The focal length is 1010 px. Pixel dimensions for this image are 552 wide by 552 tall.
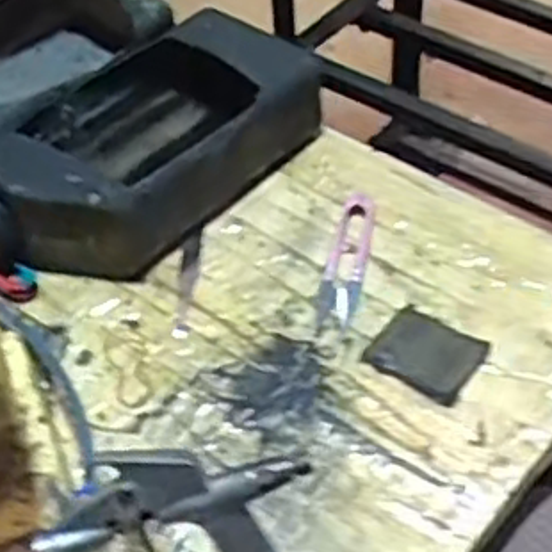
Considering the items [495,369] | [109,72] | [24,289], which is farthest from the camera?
[109,72]

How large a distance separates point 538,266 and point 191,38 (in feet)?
0.888

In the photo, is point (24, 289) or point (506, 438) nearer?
point (506, 438)

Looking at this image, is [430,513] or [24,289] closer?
[430,513]

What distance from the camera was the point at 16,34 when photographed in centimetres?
73.9

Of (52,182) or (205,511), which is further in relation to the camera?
(52,182)

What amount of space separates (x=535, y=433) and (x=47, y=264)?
0.971ft

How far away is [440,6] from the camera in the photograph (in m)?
1.114

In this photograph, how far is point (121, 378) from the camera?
55.1cm

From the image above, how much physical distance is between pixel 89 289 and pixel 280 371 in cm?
12.7

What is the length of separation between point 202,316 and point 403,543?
0.585 ft

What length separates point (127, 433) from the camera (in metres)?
0.526

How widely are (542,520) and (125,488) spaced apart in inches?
9.11

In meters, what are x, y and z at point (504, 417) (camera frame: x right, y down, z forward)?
(0.117, 0.072, 0.508)

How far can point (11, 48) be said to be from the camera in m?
0.740

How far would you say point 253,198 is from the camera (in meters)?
0.637

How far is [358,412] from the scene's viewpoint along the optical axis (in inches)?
20.45

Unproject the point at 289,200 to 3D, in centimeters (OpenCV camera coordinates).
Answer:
(0.9, -4.8, 64.3)

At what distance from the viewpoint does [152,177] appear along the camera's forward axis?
22.28 inches

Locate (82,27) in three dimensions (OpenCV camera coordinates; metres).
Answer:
(-0.141, -0.182, 0.748)

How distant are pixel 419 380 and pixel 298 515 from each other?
0.098m

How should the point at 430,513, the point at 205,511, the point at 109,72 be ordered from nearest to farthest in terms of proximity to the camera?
1. the point at 205,511
2. the point at 430,513
3. the point at 109,72

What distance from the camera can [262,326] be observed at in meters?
0.567
